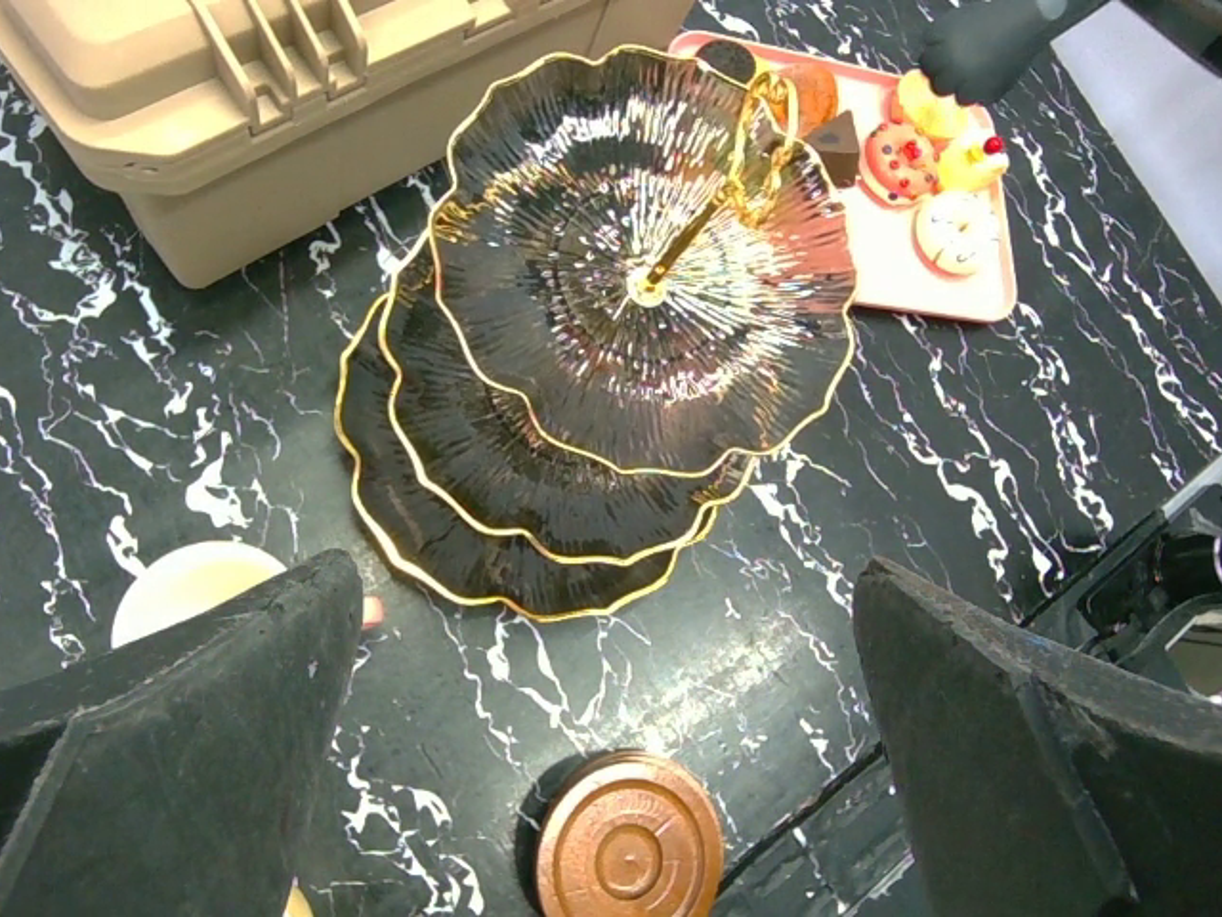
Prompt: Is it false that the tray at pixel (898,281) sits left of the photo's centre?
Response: yes

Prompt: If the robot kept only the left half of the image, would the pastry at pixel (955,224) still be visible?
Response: no

